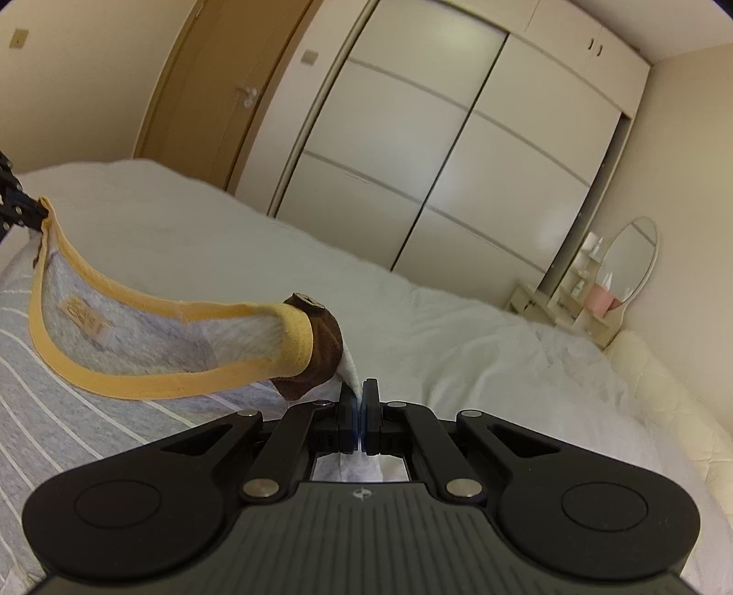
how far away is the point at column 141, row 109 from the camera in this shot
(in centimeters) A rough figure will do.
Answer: Estimated at 169cm.
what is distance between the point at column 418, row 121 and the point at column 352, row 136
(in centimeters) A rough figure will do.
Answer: Around 39cm, point to point.
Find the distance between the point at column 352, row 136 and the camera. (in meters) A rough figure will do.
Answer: Around 1.80m.
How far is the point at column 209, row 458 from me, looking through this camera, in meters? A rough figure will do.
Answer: I'd estimate 0.06m.
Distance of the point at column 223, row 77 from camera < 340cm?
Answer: yes
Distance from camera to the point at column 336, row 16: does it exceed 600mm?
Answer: yes
